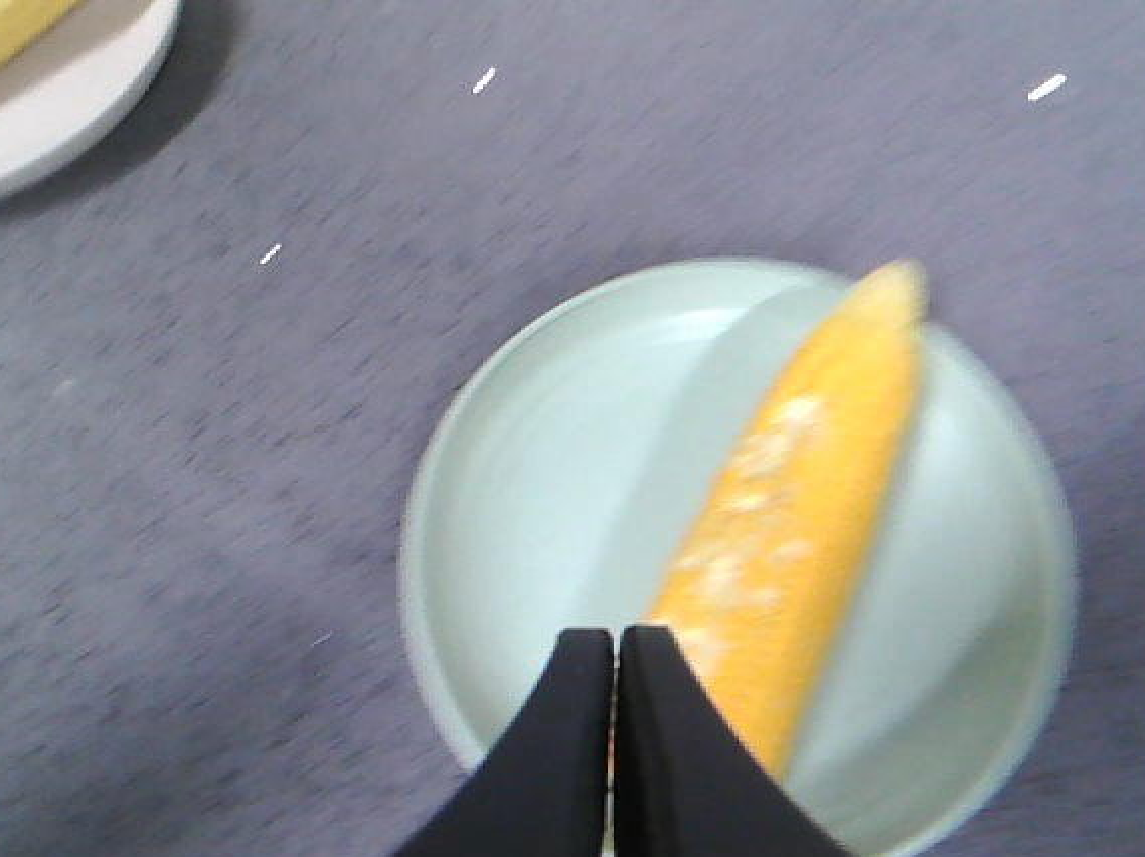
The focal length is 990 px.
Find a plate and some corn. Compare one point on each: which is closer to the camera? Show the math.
Plate: at (572, 457), depth ≈ 32.7 cm
Corn: at (761, 582), depth ≈ 26.0 cm
Compare the depths: 26.0 < 32.7
Answer: corn
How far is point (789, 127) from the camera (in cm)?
40.7
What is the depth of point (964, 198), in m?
0.39
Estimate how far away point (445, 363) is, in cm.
34.9
